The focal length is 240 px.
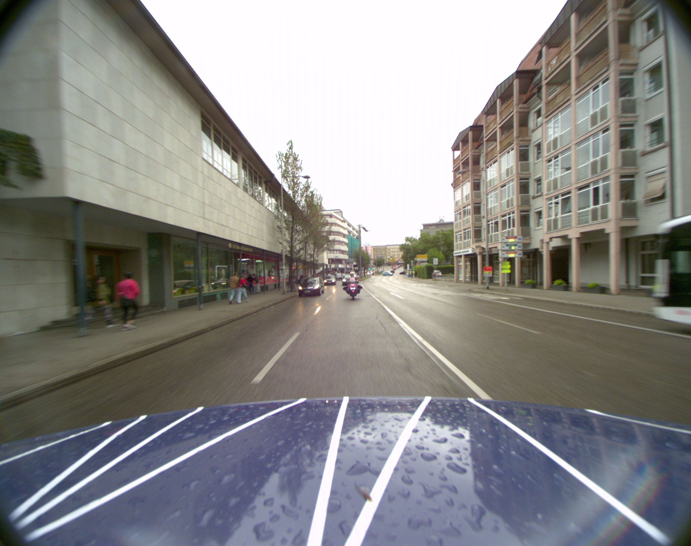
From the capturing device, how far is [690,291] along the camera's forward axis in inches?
229

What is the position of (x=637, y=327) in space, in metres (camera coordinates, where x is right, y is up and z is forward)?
(8.75, -1.57, 7.31)

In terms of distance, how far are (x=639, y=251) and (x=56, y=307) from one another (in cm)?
2851

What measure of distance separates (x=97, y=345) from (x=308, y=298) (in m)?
12.3

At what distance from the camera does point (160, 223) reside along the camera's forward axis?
8.78 m

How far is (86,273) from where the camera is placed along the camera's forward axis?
11099 millimetres

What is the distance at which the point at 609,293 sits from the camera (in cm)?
1523

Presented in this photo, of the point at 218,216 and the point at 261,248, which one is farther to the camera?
the point at 261,248

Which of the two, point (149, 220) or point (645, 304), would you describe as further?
point (645, 304)

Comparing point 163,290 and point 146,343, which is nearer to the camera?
point 146,343

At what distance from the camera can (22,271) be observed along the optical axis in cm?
685

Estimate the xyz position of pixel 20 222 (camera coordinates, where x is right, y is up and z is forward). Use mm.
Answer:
(-9158, 1492, 6820)

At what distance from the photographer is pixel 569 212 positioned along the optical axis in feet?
57.2

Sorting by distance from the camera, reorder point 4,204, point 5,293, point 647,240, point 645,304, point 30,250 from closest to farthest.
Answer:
point 4,204
point 5,293
point 30,250
point 645,304
point 647,240

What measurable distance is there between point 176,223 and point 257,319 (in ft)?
16.3

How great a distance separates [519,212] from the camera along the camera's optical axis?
2057cm

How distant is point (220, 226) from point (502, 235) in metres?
23.6

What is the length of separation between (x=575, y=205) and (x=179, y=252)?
2533 centimetres

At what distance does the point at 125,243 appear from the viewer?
10016 mm

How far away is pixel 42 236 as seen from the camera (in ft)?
23.9

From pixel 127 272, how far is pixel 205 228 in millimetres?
3626

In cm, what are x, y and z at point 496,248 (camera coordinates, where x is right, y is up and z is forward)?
(1467, 269, 2379)

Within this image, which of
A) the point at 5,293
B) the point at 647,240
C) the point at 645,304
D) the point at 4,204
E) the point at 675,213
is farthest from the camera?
the point at 647,240
